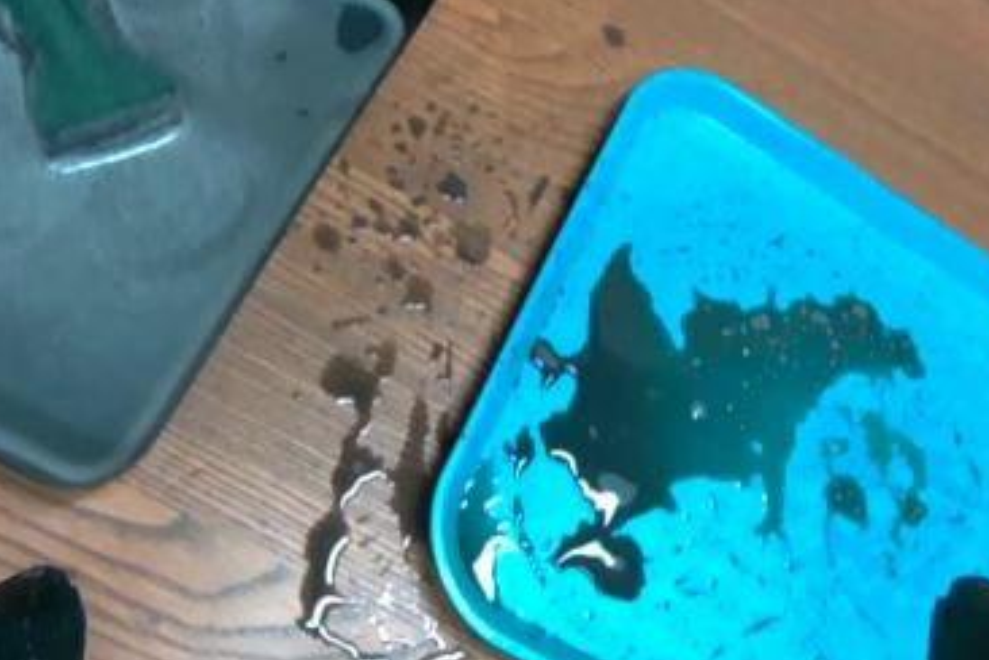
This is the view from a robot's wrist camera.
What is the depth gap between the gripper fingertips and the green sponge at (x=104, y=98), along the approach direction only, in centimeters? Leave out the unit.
26.9
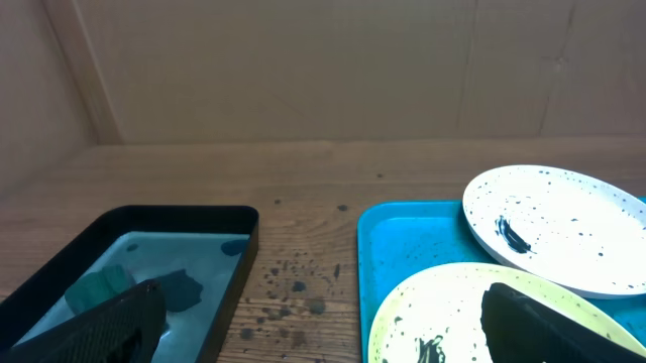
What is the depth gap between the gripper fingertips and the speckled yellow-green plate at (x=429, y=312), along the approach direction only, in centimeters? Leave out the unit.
12.9
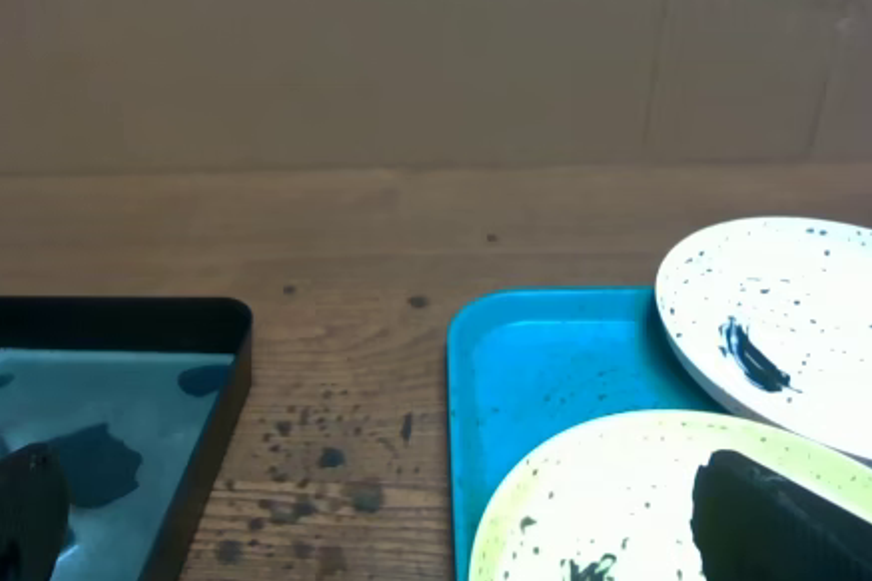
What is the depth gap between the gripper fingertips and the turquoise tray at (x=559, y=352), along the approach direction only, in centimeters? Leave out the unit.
23.7
